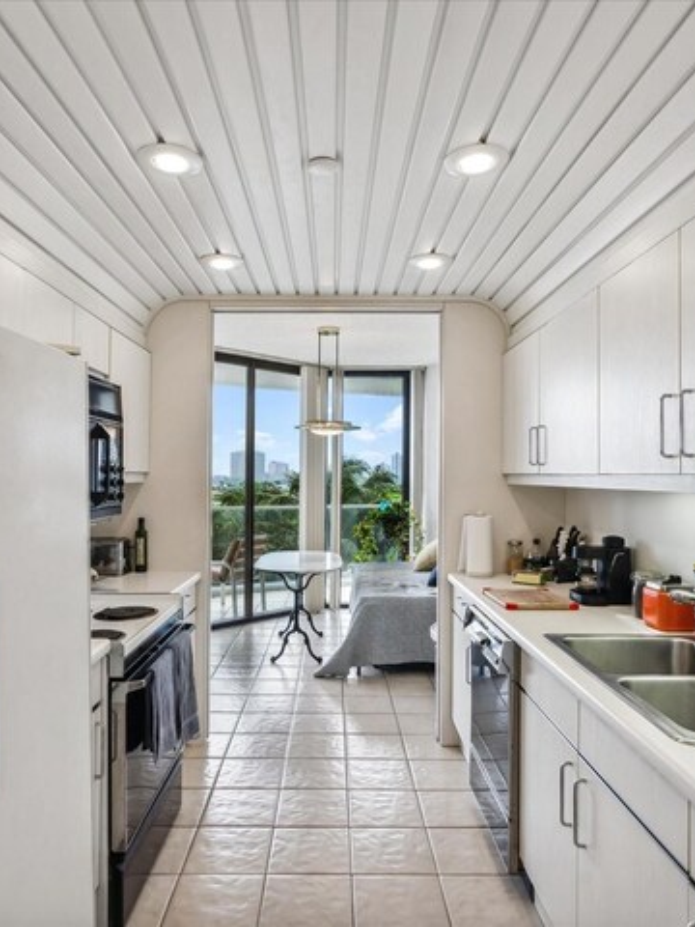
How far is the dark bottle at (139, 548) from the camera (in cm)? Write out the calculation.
Edge pixels: (140, 516), (140, 572)
Physical size ≈ 30.6 cm
Apparent size = 572 - 516 = 56 px
Focal length ≈ 640 px
Distance from the camera = focal length · physical size / apparent size = 640 · 30.6 / 56 = 349.7 cm
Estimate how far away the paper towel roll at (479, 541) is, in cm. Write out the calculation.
Edge pixels: (477, 514), (477, 577)
Physical size ≈ 33.3 cm
Apparent size = 577 - 514 = 63 px
Distance from the camera = focal length · physical size / apparent size = 640 · 33.3 / 63 = 338.3 cm
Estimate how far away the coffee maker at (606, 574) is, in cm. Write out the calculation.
Edge pixels: (604, 536), (604, 605)
Physical size ≈ 29.2 cm
Apparent size = 605 - 536 = 69 px
Distance from the camera = focal length · physical size / apparent size = 640 · 29.2 / 69 = 270.8 cm
